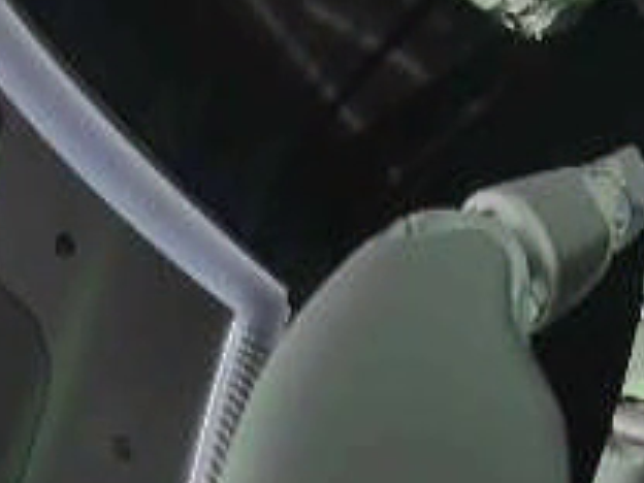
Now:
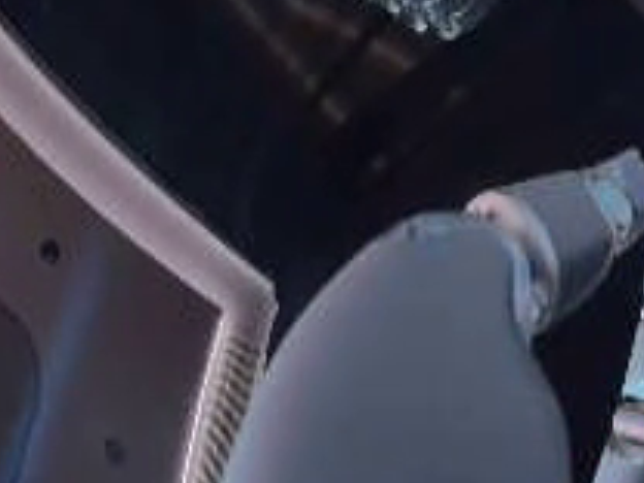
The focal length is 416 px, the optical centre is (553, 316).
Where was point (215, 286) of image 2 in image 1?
[228, 287]
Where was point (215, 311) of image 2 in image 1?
[227, 312]
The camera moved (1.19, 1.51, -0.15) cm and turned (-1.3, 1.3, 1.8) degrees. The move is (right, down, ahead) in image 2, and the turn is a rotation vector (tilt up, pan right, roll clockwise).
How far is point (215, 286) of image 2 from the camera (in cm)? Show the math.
Match in image 1: (228, 287)
Lens distortion: too large to triangulate
Depth ≈ 118.6 cm
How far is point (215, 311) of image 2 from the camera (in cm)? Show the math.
Match in image 1: (227, 312)
Lens distortion: too large to triangulate
Depth ≈ 117.1 cm
